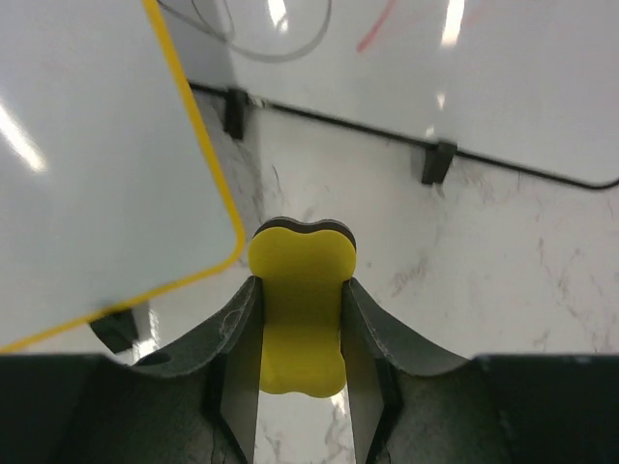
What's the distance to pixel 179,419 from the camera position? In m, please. About 0.053 m.
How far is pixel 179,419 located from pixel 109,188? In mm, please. About 178 mm.
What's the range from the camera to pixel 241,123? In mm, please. About 257 mm.
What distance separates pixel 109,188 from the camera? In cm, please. About 20.0 cm.
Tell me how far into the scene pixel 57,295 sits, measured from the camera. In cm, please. About 22.1 cm.
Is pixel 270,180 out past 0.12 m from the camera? Yes.
